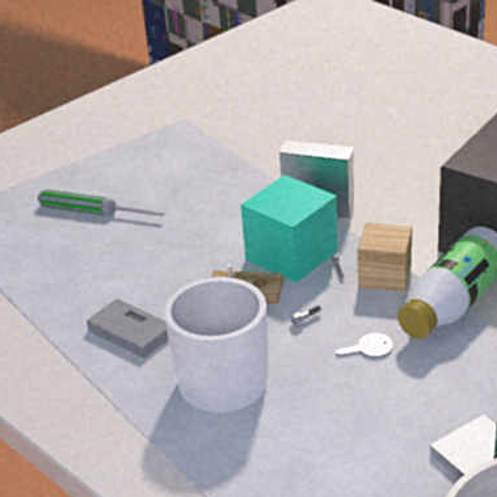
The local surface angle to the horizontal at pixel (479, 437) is 0 degrees.
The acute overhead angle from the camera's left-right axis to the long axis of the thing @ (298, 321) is 35 degrees.
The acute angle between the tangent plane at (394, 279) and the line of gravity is 0 degrees.
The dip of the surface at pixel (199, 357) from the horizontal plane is 89 degrees.
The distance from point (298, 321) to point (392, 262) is 9.6cm.
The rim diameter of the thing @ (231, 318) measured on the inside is 6.7cm.
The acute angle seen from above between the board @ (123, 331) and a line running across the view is 39 degrees.
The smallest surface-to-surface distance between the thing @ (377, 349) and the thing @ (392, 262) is 6.3cm.
